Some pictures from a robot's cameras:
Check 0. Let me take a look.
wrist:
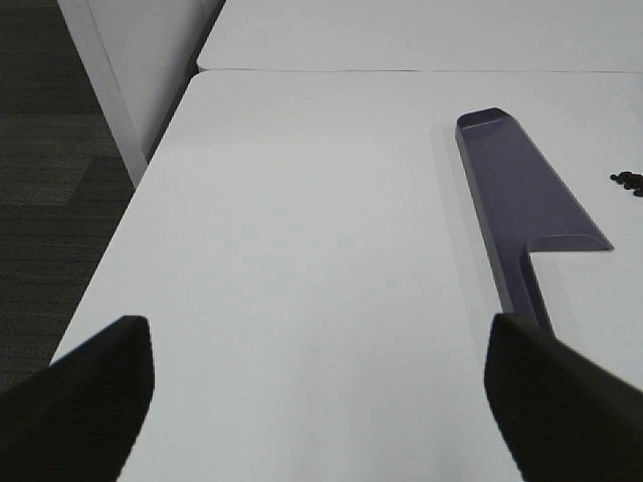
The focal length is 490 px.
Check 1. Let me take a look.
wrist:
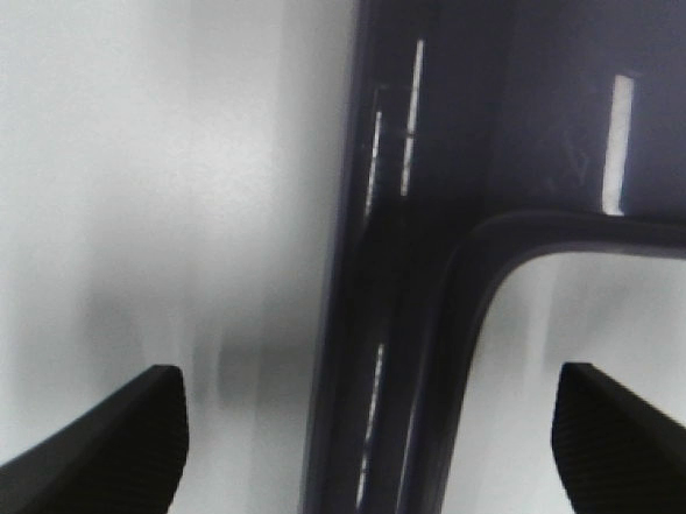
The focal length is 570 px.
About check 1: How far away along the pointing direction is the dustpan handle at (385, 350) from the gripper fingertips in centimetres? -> 3
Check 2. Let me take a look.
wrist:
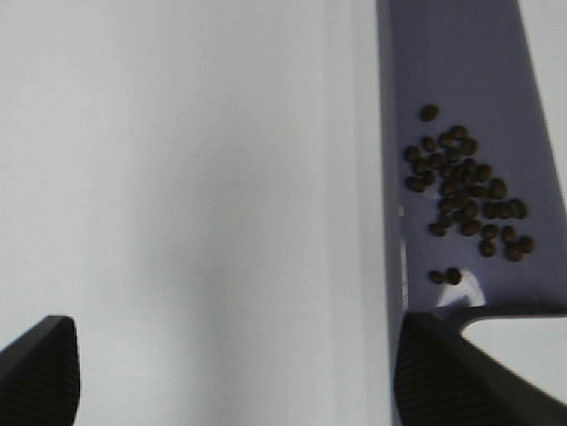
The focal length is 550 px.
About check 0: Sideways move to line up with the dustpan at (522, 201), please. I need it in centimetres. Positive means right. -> 21
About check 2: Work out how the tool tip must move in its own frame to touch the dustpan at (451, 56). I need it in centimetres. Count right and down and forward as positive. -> [13, -4, 24]
